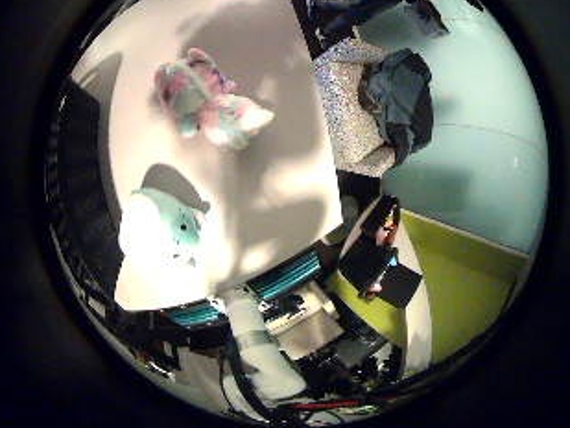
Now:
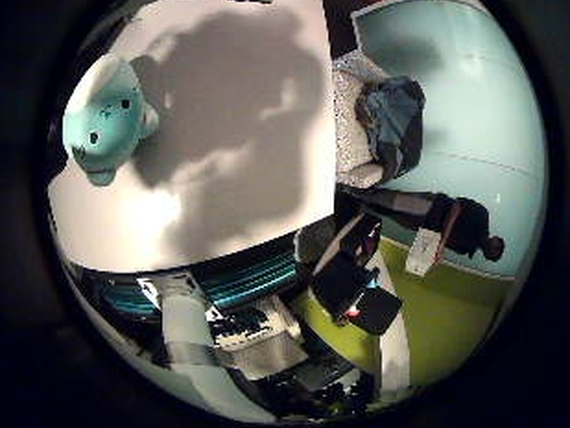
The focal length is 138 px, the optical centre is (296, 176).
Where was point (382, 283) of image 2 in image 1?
[404, 258]
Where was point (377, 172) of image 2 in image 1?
[389, 156]
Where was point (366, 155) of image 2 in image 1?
[376, 140]
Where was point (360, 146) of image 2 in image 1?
[369, 132]
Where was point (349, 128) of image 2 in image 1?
[355, 116]
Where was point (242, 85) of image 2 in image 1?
[250, 163]
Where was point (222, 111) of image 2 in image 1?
[242, 189]
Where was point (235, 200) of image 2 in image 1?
[268, 238]
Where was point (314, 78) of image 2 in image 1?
[308, 122]
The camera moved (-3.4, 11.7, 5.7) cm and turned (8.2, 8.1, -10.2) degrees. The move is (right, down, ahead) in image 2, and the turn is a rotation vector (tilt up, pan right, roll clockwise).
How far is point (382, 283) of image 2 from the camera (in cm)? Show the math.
Match in image 1: (404, 258)
Lens distortion: too large to triangulate
Depth ≈ 113.7 cm
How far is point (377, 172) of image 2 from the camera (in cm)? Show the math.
Match in image 1: (389, 156)
Lens distortion: too large to triangulate
Depth ≈ 80.6 cm
